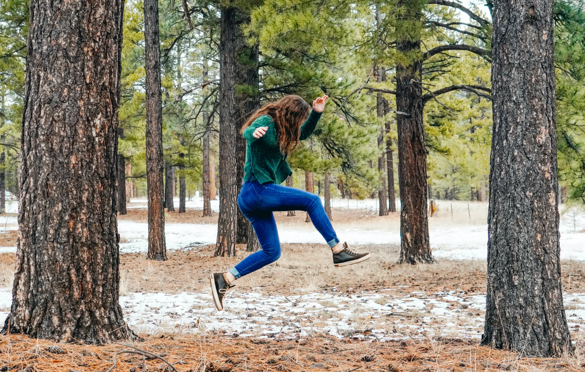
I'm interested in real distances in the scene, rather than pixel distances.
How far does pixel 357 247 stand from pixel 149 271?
23.0ft

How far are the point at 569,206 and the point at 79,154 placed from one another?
31.1 feet

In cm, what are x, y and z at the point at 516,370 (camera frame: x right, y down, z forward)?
(149, 123, 291)

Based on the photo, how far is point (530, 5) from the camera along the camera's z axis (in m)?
3.63

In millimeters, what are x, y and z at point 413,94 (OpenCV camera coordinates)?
(2649, -1992, 9562)

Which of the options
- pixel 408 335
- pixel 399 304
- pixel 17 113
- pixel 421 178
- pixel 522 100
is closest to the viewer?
pixel 522 100

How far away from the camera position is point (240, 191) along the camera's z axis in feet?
13.0

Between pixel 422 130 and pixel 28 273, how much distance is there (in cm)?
822

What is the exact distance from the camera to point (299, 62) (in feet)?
36.8

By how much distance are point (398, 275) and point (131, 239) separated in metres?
9.80

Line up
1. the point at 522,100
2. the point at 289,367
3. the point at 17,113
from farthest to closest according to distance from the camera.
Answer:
the point at 17,113 > the point at 522,100 > the point at 289,367

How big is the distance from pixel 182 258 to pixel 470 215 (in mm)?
16560

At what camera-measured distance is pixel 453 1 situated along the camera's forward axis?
9062 millimetres

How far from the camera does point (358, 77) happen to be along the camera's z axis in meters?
13.6

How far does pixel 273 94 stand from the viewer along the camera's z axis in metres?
12.0

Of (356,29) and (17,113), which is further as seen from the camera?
(17,113)

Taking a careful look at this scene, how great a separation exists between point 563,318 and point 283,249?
10013 millimetres

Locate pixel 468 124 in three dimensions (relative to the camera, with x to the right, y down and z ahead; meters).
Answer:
(10.05, -3.49, 25.05)

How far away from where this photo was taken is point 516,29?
3.66 meters

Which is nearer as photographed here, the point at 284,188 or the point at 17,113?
the point at 284,188

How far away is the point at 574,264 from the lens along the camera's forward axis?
10.3 m

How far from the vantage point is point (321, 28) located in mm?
7227

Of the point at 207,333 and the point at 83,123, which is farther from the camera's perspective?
the point at 207,333
